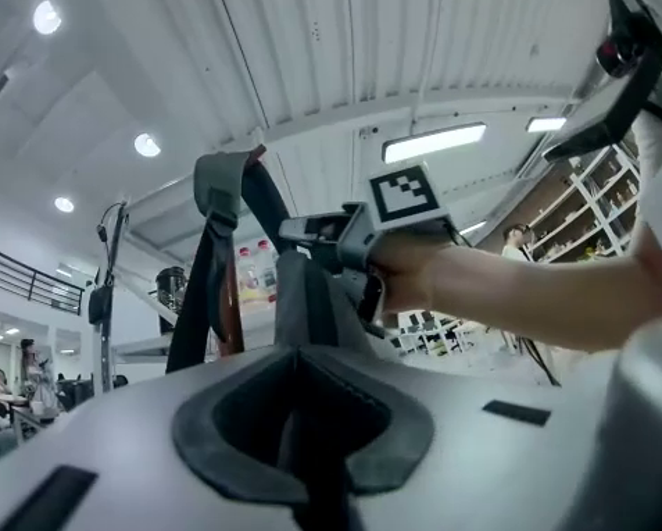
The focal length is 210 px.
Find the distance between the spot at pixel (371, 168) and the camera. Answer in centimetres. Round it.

222 centimetres.

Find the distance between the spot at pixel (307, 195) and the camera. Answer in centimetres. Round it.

227 centimetres.

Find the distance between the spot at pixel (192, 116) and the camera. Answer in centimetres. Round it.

100 centimetres.

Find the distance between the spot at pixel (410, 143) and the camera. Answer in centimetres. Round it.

156 centimetres.

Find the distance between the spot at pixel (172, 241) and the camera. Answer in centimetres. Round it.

68 centimetres.

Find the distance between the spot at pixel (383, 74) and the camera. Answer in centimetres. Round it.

124 centimetres.

